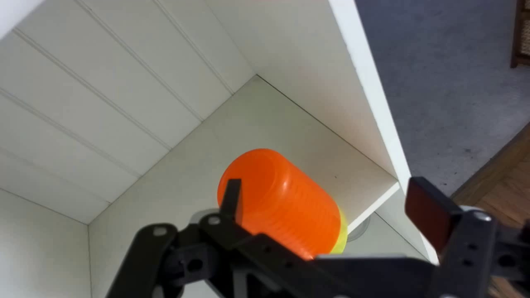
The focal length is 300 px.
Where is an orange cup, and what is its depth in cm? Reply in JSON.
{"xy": [291, 212], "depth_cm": 20.0}
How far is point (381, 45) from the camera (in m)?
2.752
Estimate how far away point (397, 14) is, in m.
2.881
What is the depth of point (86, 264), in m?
0.424
